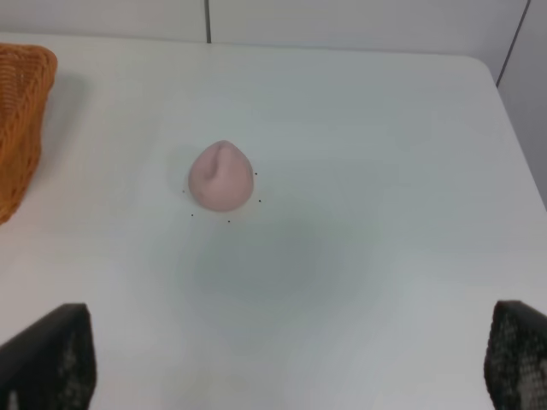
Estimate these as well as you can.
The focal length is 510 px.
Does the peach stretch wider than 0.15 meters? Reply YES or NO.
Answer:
NO
